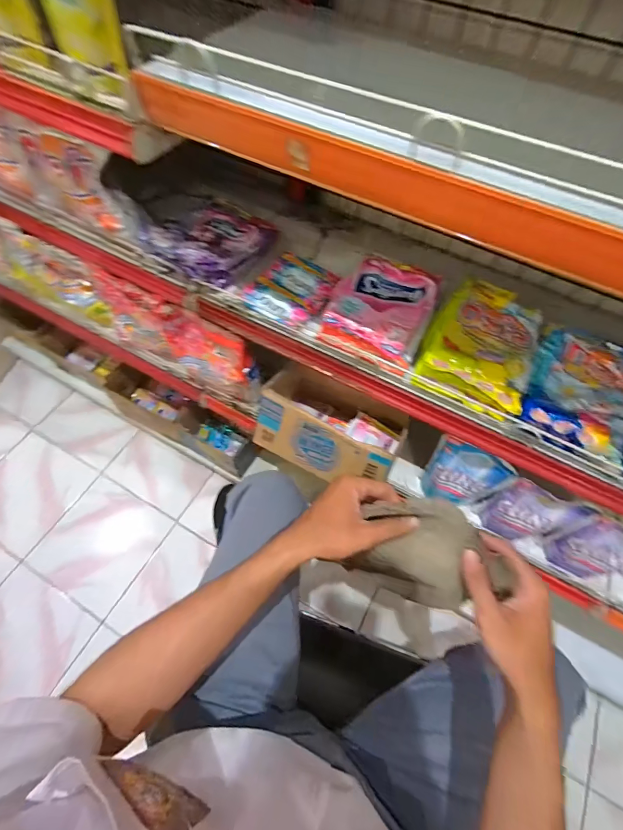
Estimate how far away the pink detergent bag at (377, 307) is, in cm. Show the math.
Endpoints: (398, 263), (361, 356)
Real size: about 16.0 cm
Size in pixels = sqrt((398 - 361)^2 + (356 - 263)^2) = 100 px
Focal length: about 370 px
Distance = focal length * real size / size in pixels = 370 * 16.0 / 100 = 59.2 cm
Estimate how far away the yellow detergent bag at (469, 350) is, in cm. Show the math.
Endpoints: (506, 289), (461, 402)
Real size: about 18.6 cm
Size in pixels = sqrt((506 - 461)^2 + (402 - 289)^2) = 122 px
Distance = focal length * real size / size in pixels = 370 * 18.6 / 122 = 56.4 cm
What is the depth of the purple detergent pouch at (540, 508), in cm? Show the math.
Endpoints: (477, 513), (593, 511)
Real size: about 19.1 cm
Size in pixels = sqrt((593 - 477)^2 + (513 - 511)^2) = 116 px
Distance = focal length * real size / size in pixels = 370 * 19.1 / 116 = 60.9 cm
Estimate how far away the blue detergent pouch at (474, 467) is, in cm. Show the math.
Endpoints: (434, 450), (515, 477)
Real size: about 15.1 cm
Size in pixels = sqrt((515 - 434)^2 + (477 - 450)^2) = 85 px
Distance = focal length * real size / size in pixels = 370 * 15.1 / 85 = 65.7 cm
